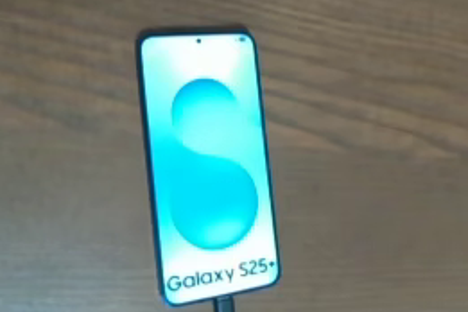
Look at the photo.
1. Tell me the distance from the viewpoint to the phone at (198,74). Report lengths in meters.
0.347
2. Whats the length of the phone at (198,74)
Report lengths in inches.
6.2
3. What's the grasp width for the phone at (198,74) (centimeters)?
7.3
